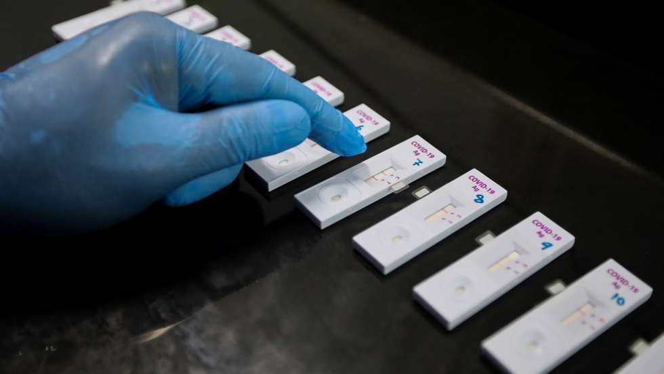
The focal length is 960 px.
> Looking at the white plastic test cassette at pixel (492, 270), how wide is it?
Roughly 1.9 cm.
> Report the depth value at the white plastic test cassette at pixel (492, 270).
Its depth is about 36.7 cm.
